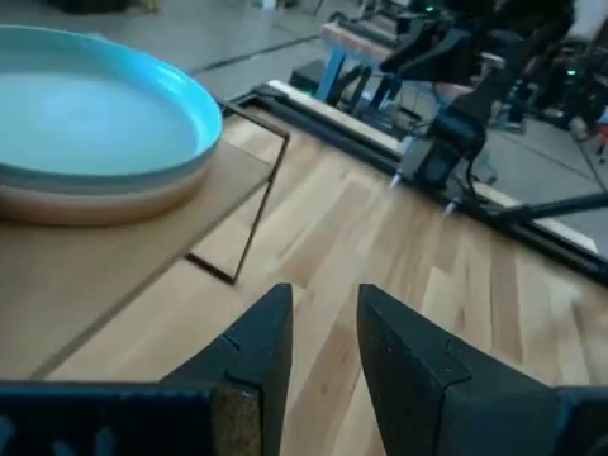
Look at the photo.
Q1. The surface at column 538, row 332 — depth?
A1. The surface at column 538, row 332 sits about 548 millimeters away.

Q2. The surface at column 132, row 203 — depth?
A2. The surface at column 132, row 203 sits about 220 millimeters away.

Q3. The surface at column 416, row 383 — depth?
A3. The surface at column 416, row 383 sits about 69 millimeters away.

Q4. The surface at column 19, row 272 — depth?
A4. The surface at column 19, row 272 sits about 191 millimeters away.

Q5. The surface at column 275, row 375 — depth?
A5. The surface at column 275, row 375 sits about 64 millimeters away.

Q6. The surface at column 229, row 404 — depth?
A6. The surface at column 229, row 404 sits about 35 millimeters away.

